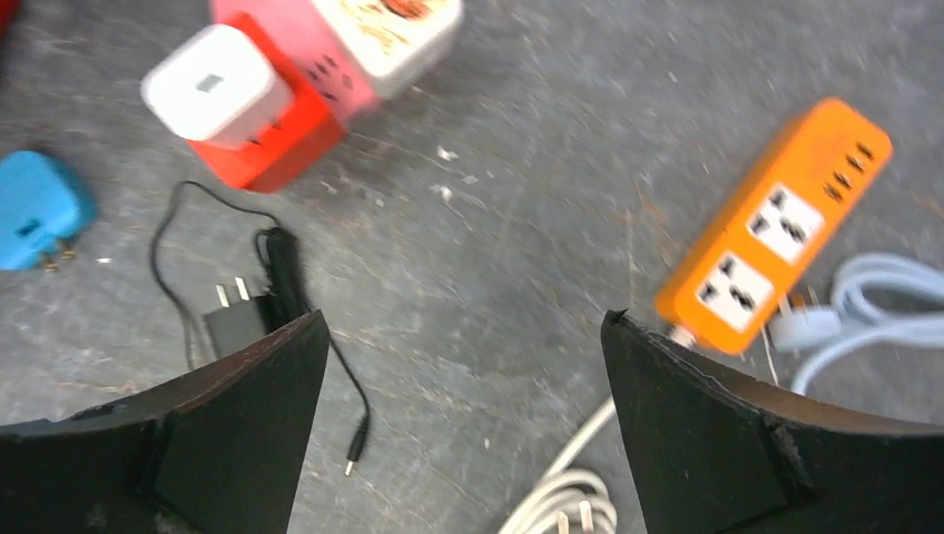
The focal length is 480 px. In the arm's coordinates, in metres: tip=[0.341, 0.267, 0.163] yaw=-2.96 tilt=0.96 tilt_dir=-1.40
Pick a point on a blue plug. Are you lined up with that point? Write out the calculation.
Blue plug: at (47, 205)
Spot straight below the gripper: (464, 313)
Offset right in the picture: about -0.252 m
Offset up in the picture: about 0.065 m
Picture right, in the arm's axes = (cos(yaw), sin(yaw)) = (cos(-2.96), sin(-2.96)) = (-0.984, -0.181)
Picture up, in the arm's axes = (-sin(yaw), cos(yaw)) = (0.181, -0.984)
Move = offset right * picture right + offset up * picture up = -0.252 * (-0.984, -0.181) + 0.065 * (0.181, -0.984) = (0.260, -0.018) m
Goal = tip + move = (0.341, 0.267) + (0.260, -0.018) = (0.601, 0.249) m
Distance to move = sqrt(0.260^2 + (-0.018)^2) = 0.261 m
Lined up (within 0.02 m)? 0.261 >= 0.02, so no
